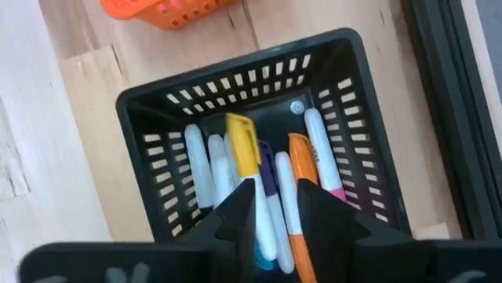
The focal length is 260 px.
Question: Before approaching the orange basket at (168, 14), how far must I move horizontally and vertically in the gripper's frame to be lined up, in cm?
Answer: 5.4 cm left, then 7.2 cm up.

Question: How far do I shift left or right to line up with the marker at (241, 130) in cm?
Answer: 1.7 cm left.

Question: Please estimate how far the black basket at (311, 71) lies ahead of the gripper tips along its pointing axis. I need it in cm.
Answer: 4.4 cm.

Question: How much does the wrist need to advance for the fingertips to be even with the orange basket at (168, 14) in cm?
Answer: 5.0 cm.

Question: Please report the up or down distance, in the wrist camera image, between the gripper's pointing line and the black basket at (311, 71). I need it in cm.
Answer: 4.4 cm up.

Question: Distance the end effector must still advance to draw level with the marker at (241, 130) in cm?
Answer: 4.1 cm.

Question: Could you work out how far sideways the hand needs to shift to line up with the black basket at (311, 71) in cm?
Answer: 2.1 cm right.

